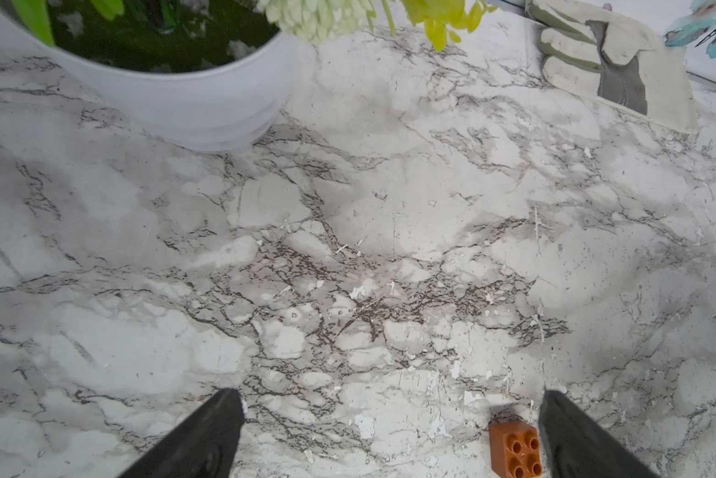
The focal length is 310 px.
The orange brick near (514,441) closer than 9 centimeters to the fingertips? nope
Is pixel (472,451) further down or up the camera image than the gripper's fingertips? down
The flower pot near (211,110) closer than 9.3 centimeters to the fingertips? nope
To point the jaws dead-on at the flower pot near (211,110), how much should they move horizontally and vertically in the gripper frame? 8.5 centimeters left, 6.8 centimeters up
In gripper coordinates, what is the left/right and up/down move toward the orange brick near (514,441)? 9.8 centimeters right, 15.4 centimeters down
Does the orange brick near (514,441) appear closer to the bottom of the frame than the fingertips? yep
